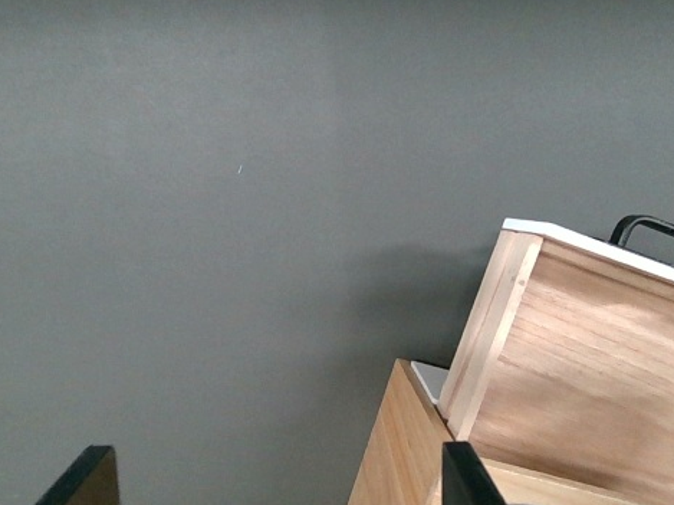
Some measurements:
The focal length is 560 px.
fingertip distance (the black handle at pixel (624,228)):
15.1in
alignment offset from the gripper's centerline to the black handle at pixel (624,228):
right 9.9in and up 2.8in
